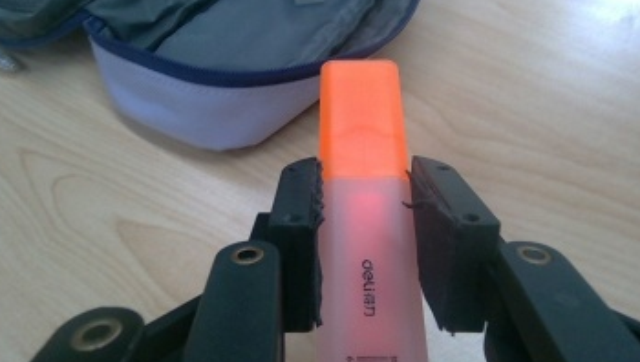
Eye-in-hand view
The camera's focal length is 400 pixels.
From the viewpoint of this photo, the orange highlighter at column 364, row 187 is 9.3 cm away.
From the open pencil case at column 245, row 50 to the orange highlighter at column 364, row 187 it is 14.9 cm.
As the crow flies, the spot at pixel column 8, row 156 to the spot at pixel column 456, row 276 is 21.7 cm.
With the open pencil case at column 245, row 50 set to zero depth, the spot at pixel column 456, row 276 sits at -13.8 cm.
